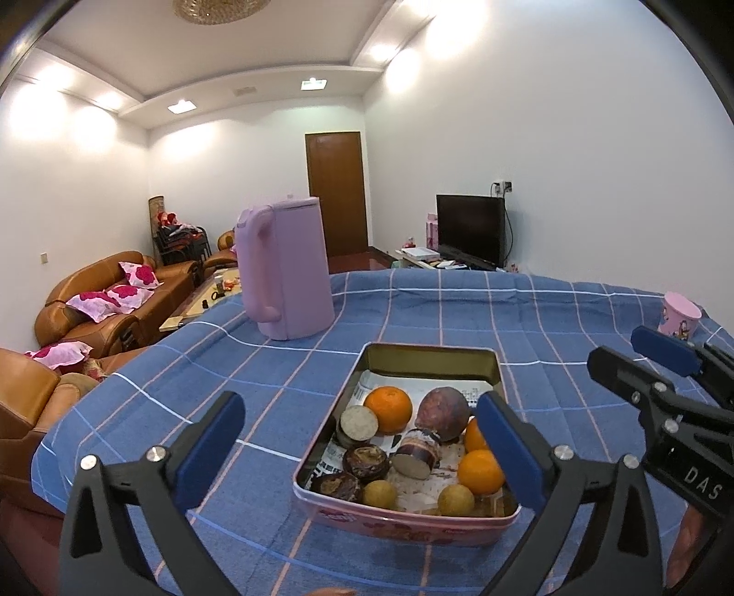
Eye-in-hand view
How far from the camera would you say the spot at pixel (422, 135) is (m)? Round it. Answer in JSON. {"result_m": 2.3}
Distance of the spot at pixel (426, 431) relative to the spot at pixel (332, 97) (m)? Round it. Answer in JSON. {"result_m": 4.8}
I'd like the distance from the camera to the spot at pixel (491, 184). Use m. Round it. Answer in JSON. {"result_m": 1.6}
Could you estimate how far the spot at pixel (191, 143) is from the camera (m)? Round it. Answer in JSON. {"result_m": 3.2}
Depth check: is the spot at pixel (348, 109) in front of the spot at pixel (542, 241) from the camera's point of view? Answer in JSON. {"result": false}
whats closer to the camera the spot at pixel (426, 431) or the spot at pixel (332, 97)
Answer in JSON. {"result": "spot at pixel (426, 431)"}
